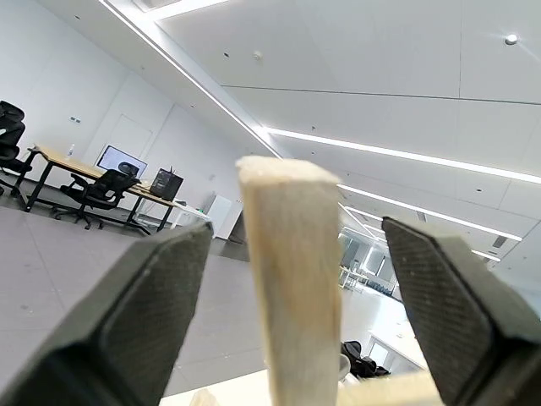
**Question:** Work out whether the point at <291, 216> or the point at <100, 331> is the more distant one.
**Answer:** point at <291, 216>

**Question:** Is the point at <35, 339> located more distant from the camera compared to the point at <90, 335>? Yes or no?
**Answer:** Yes

**Question:** Now find how far the point at <291, 216> is from the point at <270, 262>. [millimetres]
**Answer:** 16

**Question:** From where the camera sits, does the point at <270, 262> lie nearer than the point at <493, 335>? Yes or no?
**Answer:** No

**Question:** Distance of the point at <139, 375> relative to the point at <100, 331>? [millimetres]
**Answer:** 19

